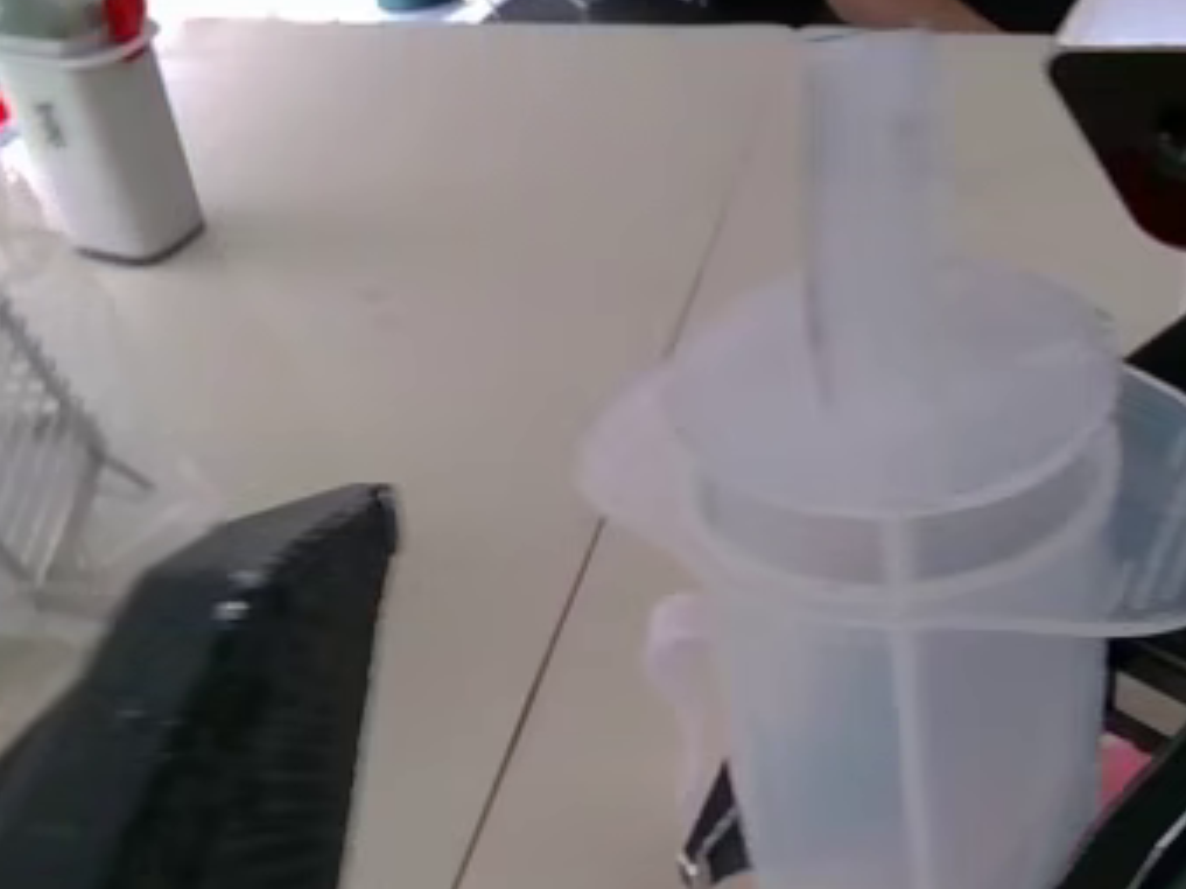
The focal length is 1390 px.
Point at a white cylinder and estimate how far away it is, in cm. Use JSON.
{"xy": [110, 173], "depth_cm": 57.7}
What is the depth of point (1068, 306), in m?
0.12
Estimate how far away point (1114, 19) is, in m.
0.16
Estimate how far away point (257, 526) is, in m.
0.09
